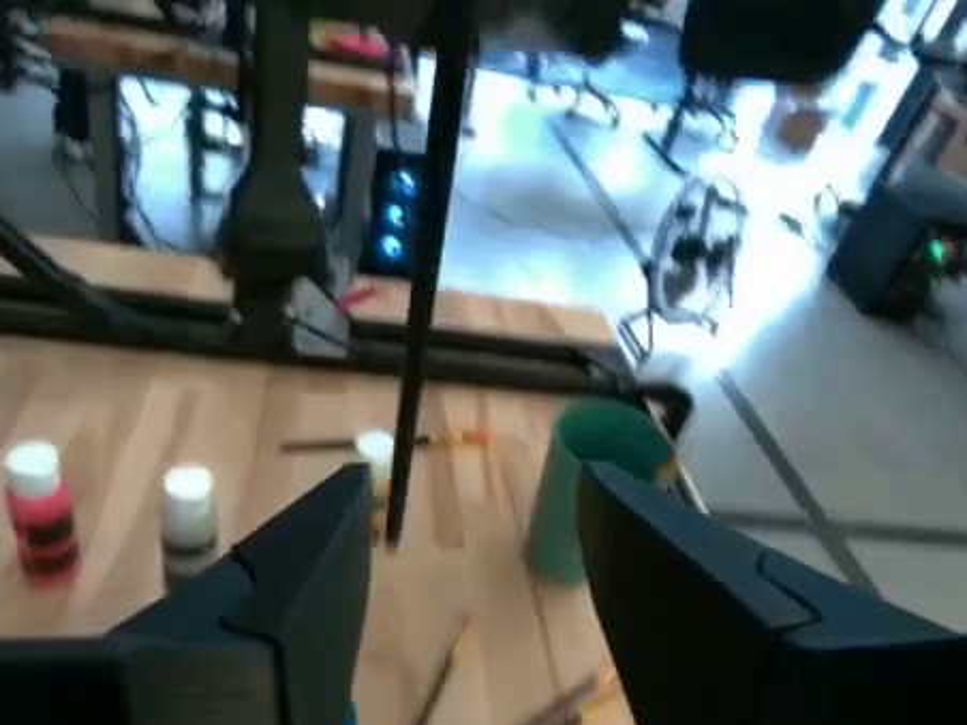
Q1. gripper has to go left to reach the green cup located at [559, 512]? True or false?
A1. False.

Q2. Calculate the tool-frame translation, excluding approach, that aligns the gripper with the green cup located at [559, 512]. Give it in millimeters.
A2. 81 to the right, then 196 down

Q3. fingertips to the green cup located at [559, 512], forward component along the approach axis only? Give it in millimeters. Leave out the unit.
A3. 317

